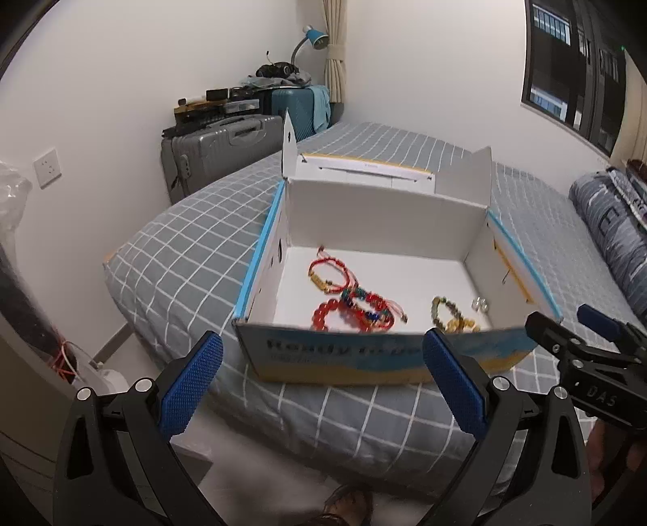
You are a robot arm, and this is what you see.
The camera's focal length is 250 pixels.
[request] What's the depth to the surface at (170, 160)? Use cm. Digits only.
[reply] 69.3
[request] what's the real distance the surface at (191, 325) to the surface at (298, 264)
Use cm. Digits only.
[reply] 18.2
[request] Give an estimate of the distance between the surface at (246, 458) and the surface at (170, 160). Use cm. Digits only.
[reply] 102.9
